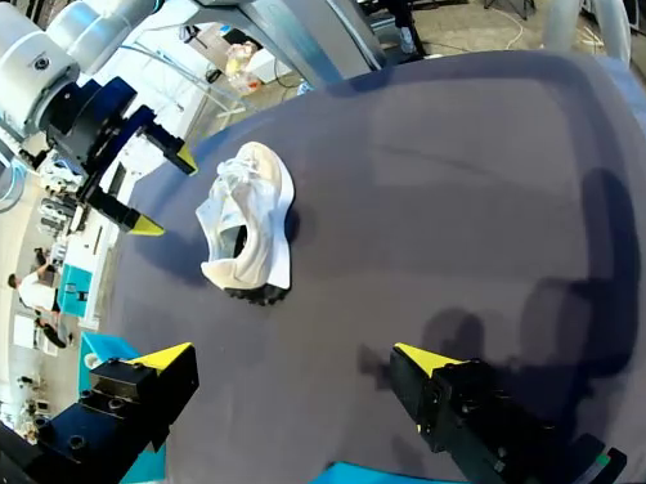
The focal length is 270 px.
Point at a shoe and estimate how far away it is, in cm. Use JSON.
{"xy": [241, 216], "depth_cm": 37.6}
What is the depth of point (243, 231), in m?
0.431
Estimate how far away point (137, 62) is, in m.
2.354
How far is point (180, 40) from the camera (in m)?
2.243
